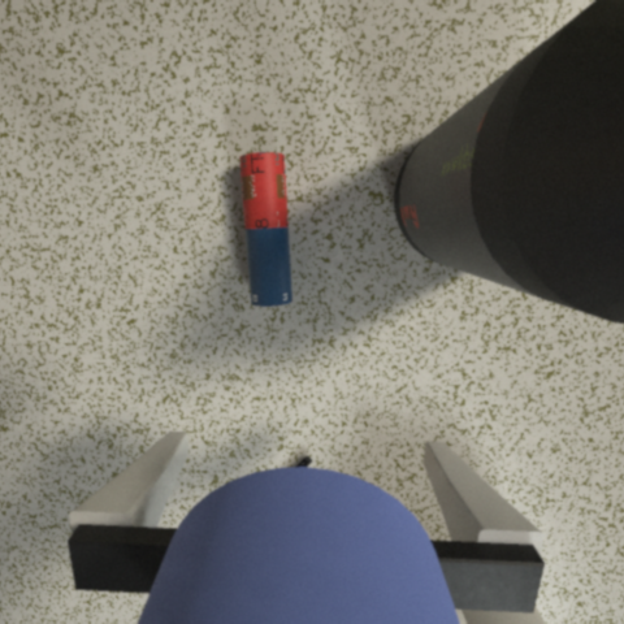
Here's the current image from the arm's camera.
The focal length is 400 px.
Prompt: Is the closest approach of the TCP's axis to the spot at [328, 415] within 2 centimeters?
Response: No

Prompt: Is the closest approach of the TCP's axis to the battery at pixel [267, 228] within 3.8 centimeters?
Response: No

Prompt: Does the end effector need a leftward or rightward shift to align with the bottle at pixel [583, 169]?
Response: Right

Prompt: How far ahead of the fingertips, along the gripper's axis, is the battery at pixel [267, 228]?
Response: 6.5 centimeters

